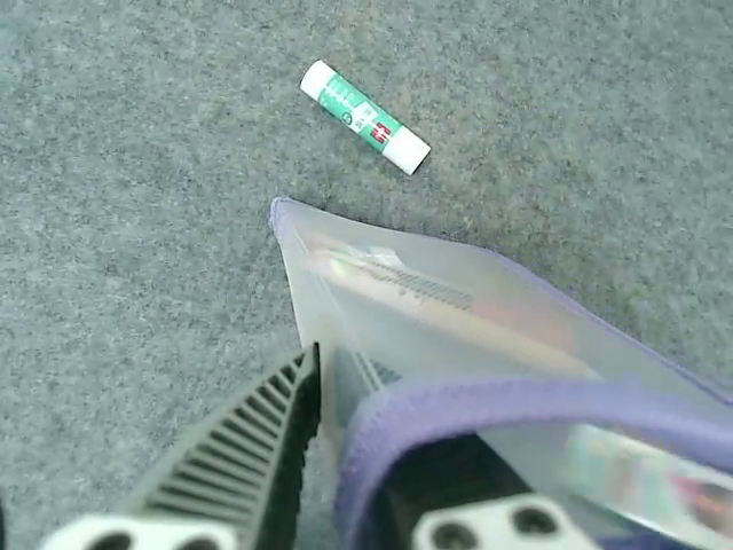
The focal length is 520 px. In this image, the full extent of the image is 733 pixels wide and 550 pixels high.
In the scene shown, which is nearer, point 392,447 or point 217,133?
point 392,447

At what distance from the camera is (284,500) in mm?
91

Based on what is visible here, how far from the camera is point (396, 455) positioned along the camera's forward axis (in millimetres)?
91

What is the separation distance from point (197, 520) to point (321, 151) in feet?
0.814

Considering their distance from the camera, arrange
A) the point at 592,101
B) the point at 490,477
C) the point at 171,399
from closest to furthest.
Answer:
the point at 490,477 < the point at 171,399 < the point at 592,101

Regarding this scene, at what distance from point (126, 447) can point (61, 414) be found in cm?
3.6

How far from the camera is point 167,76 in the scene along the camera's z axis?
0.293 m

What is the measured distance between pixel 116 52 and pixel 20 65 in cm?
5.1

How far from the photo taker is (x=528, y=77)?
329mm

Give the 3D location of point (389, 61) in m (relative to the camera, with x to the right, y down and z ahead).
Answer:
(0.015, -0.130, 0.315)

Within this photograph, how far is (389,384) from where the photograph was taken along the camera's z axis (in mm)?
110

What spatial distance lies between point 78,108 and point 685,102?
14.78 inches

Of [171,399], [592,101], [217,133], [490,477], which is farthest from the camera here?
[592,101]

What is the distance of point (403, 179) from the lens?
30.6 cm

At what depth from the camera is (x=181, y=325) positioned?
0.904ft

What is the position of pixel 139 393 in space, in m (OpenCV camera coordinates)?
(-0.116, 0.061, 0.267)

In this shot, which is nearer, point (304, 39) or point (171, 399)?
point (171, 399)

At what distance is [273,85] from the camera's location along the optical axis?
0.302 metres

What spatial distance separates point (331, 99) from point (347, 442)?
0.227 meters

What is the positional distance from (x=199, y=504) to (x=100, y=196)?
0.242 meters

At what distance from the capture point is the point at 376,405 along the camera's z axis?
0.103 meters

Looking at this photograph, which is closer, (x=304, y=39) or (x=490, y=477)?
(x=490, y=477)

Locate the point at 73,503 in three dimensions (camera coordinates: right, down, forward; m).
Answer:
(-0.143, 0.112, 0.255)
